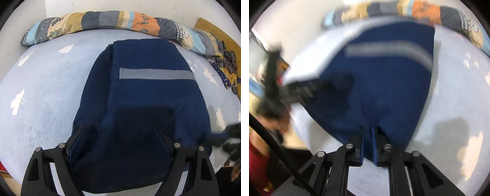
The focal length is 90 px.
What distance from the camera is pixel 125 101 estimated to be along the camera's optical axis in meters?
0.152

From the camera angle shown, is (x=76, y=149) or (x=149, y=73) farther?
(x=149, y=73)

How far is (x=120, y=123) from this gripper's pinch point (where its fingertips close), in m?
0.005

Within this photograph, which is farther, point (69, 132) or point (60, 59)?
point (60, 59)

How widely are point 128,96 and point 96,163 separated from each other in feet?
0.385

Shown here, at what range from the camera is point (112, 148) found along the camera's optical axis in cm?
11.6

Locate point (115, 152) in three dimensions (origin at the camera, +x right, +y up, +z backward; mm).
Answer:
(-6, -69, -113)

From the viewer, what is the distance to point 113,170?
0.100 m

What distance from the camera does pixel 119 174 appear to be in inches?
3.85

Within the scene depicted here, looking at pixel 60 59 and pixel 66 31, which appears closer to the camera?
pixel 60 59

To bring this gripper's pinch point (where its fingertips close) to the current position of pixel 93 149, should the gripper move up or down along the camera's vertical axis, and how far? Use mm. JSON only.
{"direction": "down", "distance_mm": 32}

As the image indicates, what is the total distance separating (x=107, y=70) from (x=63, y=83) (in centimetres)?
14.0

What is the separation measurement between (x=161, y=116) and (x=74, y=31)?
68.0 cm

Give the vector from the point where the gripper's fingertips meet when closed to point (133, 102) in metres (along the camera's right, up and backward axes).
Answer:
(0.021, 0.033, -0.020)

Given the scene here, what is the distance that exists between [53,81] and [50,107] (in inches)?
3.55

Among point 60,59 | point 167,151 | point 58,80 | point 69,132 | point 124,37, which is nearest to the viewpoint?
point 167,151

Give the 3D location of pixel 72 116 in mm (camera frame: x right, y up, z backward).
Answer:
(-102, -31, -179)

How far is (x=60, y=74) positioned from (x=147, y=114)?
10.71 inches

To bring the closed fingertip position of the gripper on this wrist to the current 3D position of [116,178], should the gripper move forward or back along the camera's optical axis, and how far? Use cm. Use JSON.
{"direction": "back", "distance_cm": 3.7}

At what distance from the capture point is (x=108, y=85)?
0.173m

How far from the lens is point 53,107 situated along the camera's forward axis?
184mm

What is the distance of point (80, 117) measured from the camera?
14.1 centimetres

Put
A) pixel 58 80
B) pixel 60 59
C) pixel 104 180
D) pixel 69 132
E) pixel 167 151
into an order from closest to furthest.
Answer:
pixel 167 151 < pixel 104 180 < pixel 69 132 < pixel 58 80 < pixel 60 59

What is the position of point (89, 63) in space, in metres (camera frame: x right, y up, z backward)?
(-0.100, 0.121, -0.266)

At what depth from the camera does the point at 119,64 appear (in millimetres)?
188

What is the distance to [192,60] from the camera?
37.1 centimetres

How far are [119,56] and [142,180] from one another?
9.46 inches
